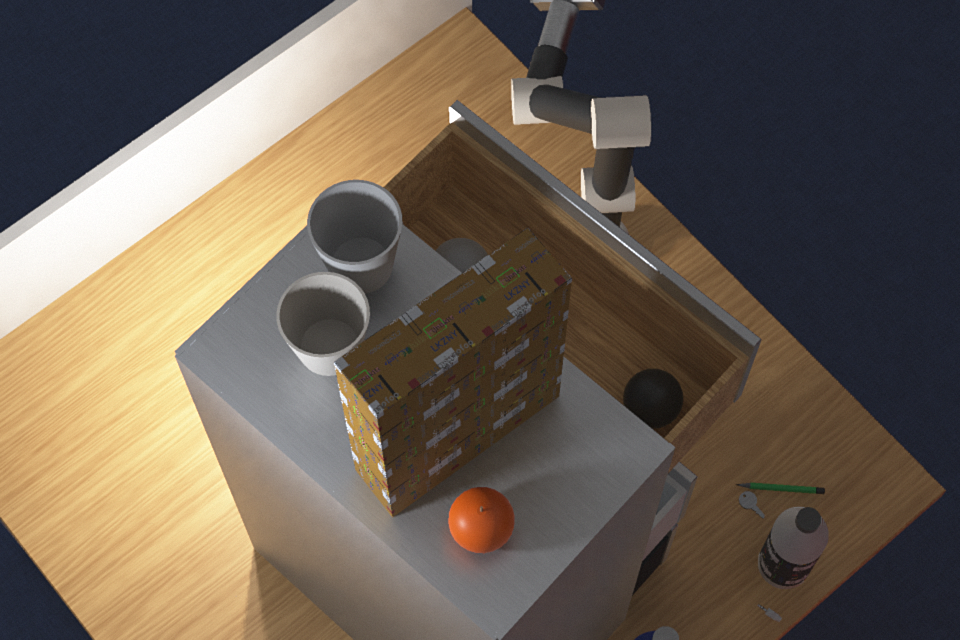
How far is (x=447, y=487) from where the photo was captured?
5.671ft

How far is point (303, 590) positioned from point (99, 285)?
21.50 inches

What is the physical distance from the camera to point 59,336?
2.524 meters

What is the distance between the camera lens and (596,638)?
88.66 inches

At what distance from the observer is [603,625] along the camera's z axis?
222.1 cm

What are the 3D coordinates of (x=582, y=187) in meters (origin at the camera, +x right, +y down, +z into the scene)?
(0.137, -0.178, 2.418)

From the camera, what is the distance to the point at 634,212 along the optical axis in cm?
260.1

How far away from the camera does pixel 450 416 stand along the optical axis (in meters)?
1.589

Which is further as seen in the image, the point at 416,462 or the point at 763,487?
the point at 763,487

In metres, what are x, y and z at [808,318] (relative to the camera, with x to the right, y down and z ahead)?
(0.603, -0.003, 3.311)

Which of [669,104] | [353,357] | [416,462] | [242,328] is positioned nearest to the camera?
[353,357]

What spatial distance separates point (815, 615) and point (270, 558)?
1.139m

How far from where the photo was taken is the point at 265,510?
2.088 meters

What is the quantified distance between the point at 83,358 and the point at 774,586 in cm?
99.6

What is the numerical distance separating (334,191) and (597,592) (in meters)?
0.553

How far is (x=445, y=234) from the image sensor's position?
2019 millimetres

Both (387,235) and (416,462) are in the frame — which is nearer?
(416,462)
